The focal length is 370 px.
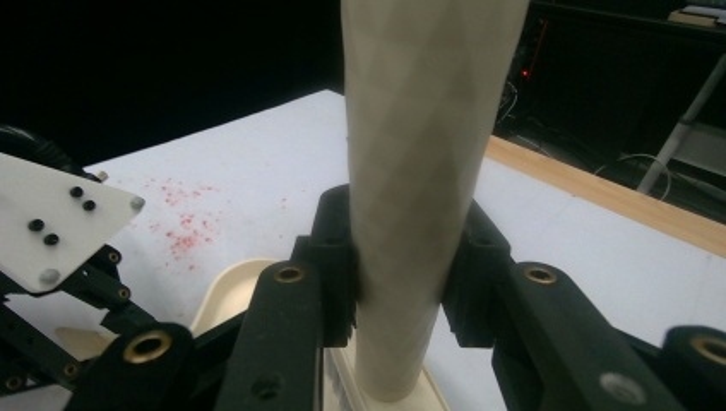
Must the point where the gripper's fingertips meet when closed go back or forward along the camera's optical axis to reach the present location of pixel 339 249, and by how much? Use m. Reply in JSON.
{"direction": "back", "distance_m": 0.035}

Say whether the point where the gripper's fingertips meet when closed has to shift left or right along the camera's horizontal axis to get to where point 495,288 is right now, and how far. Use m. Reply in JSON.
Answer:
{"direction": "right", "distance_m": 0.019}

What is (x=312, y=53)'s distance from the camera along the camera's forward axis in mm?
1414

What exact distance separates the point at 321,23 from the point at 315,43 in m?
0.076

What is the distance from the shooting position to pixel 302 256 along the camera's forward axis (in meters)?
0.081

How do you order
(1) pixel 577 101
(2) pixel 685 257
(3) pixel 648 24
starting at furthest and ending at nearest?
(1) pixel 577 101
(3) pixel 648 24
(2) pixel 685 257

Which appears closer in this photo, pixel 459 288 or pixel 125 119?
pixel 459 288

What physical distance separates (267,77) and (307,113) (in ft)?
2.783

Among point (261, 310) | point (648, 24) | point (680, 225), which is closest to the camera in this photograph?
point (261, 310)

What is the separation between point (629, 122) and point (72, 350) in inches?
70.98

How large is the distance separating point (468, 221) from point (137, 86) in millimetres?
1082

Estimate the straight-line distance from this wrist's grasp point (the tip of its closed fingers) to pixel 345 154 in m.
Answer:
0.340

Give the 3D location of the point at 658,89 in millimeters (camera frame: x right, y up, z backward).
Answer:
(1078, 420, -1344)

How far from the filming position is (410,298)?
0.083 meters

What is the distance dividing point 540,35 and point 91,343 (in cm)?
197.1

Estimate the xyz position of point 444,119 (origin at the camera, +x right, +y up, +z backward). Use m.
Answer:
(0.012, 0.013, -0.055)

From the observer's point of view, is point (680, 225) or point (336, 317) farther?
point (680, 225)

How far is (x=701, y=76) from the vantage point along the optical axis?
1227 millimetres

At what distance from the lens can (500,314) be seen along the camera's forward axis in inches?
3.00

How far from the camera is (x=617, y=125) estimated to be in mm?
1513

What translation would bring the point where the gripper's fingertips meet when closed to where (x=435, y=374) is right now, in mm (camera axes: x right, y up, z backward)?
(38, -101, -123)

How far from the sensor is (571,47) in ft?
5.264

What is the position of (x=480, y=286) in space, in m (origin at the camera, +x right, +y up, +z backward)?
(0.025, -0.017, -0.079)

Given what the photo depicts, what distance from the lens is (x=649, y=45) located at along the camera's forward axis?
52.40 inches

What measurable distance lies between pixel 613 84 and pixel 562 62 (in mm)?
264

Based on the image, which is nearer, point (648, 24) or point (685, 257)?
point (685, 257)

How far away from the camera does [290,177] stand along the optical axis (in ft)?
1.323
